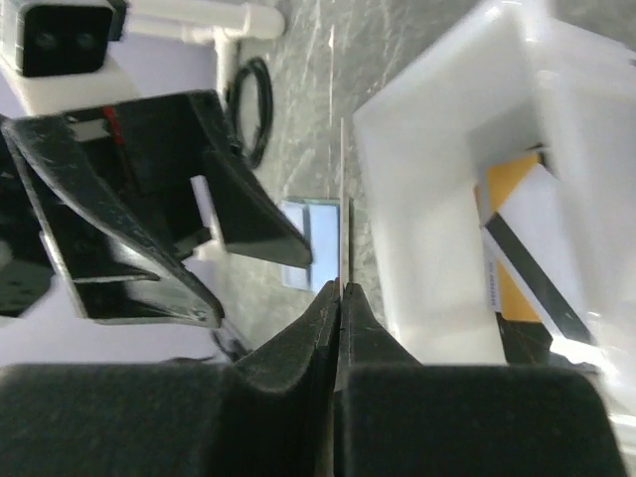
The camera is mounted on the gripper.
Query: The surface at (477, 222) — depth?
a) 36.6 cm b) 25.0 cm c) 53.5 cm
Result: b
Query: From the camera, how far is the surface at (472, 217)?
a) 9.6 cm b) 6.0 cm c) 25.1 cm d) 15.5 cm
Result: c
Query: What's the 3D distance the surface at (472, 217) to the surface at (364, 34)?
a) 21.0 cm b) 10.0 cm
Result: a
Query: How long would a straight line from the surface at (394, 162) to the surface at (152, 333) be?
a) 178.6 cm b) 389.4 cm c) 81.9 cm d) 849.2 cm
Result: c
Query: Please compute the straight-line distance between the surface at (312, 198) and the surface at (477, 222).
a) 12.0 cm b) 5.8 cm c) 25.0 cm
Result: c
